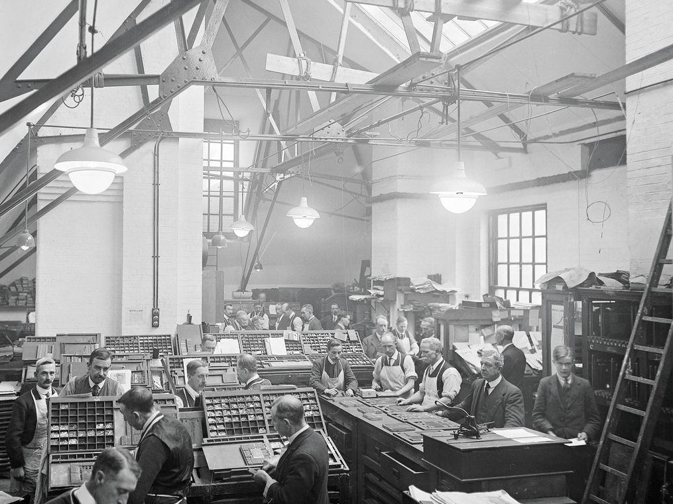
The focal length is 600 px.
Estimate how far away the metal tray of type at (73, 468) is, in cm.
439.5
